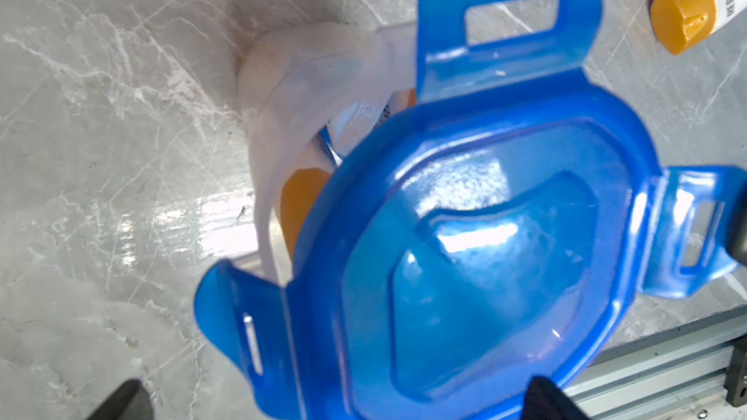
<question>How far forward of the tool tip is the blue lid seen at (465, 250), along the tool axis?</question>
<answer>0.006 m</answer>
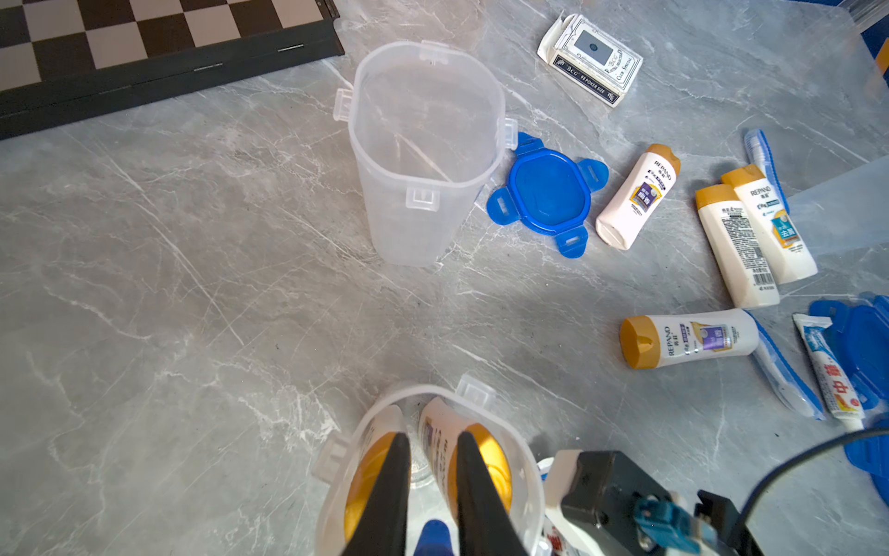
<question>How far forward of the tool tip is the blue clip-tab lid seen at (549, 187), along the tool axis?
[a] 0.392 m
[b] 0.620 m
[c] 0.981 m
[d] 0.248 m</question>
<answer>d</answer>
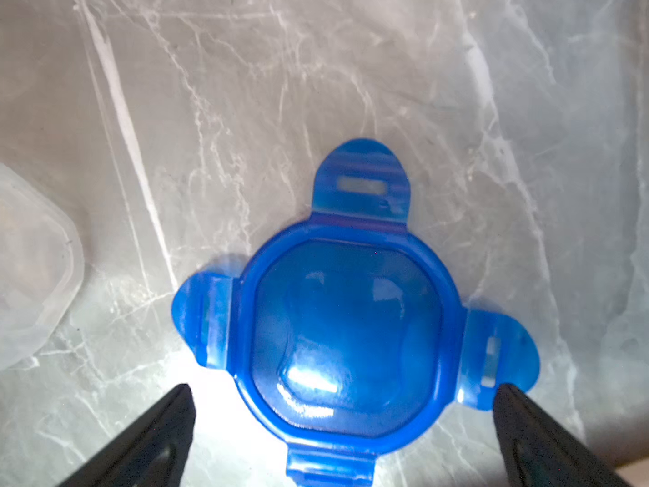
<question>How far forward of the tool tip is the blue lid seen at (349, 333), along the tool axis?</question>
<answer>0.022 m</answer>
